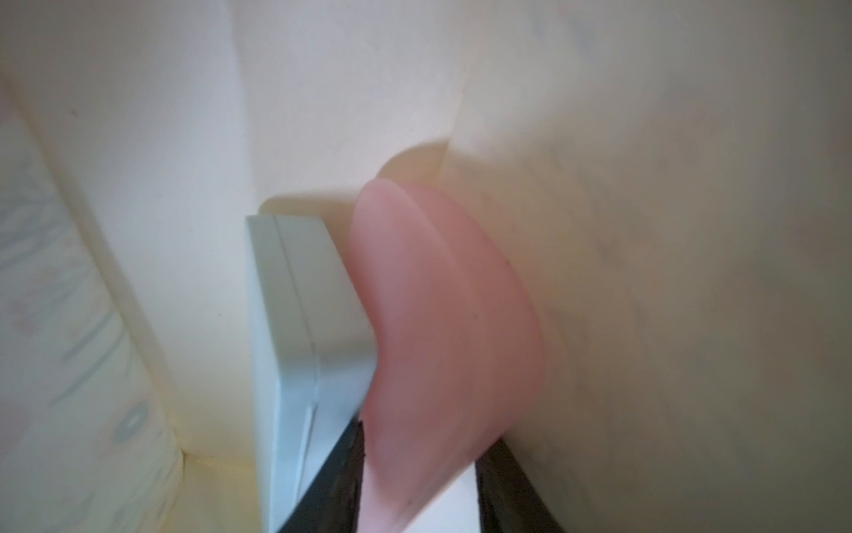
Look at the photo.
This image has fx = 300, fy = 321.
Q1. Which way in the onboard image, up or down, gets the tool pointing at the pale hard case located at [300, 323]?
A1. Shift up.

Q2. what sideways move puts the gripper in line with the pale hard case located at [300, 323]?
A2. About 3.3 centimeters left, I think.

